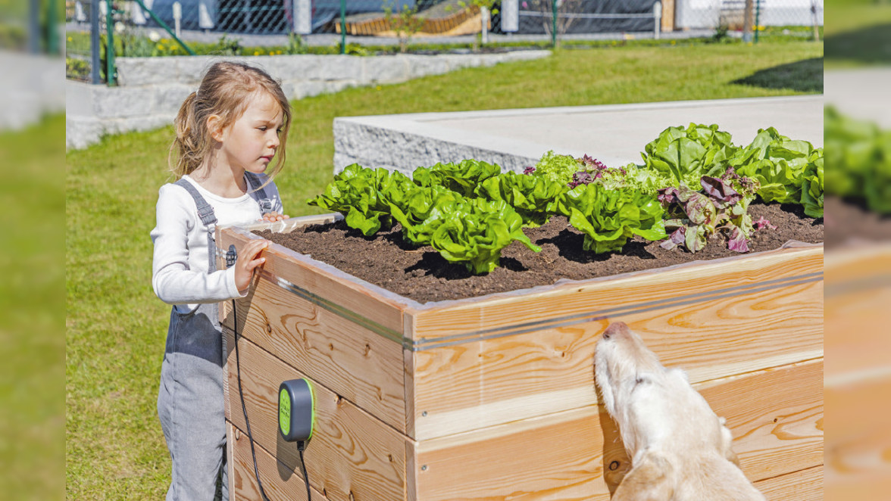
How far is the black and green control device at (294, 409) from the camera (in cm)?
236.7
